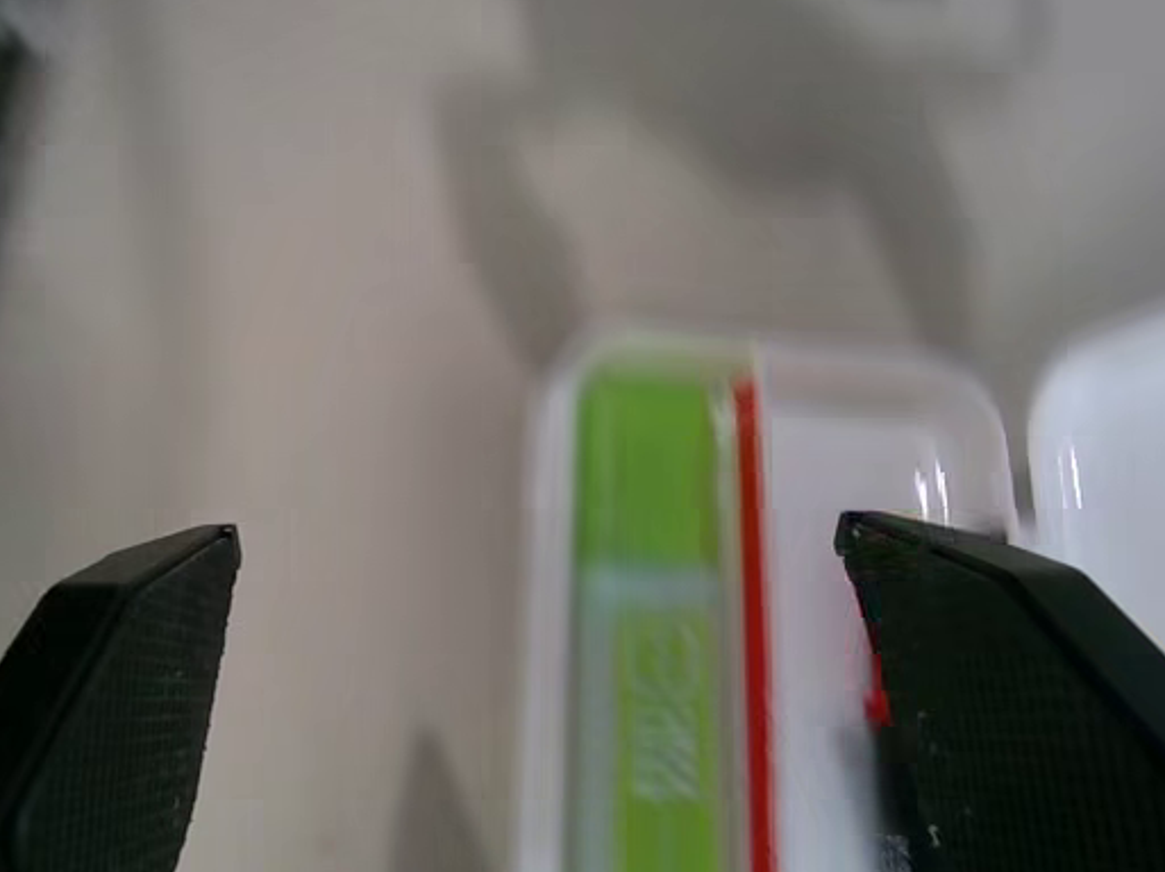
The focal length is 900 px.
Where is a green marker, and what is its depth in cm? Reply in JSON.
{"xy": [646, 859], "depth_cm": 14.0}
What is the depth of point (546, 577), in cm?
15.1
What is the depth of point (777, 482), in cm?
16.2
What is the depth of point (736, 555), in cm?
15.7
